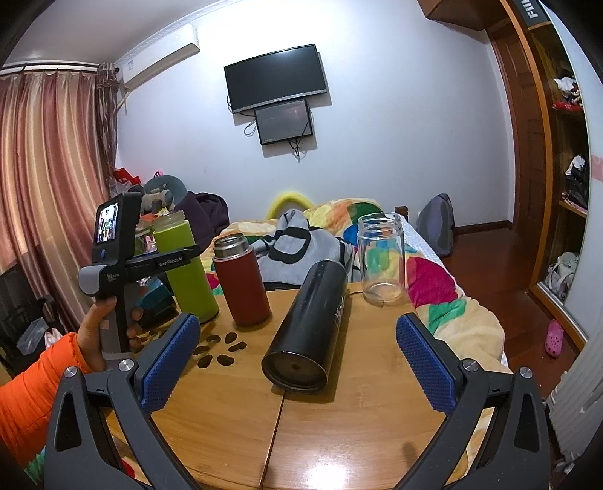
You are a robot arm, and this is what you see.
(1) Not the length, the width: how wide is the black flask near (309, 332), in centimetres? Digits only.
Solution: 5.6
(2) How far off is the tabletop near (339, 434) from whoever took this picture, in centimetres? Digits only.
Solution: 15.1
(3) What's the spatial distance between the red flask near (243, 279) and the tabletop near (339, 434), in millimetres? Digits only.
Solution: 222
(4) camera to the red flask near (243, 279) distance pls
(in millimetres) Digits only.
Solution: 305
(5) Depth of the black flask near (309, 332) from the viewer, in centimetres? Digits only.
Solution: 21.0
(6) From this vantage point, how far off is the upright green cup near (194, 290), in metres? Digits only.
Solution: 0.339
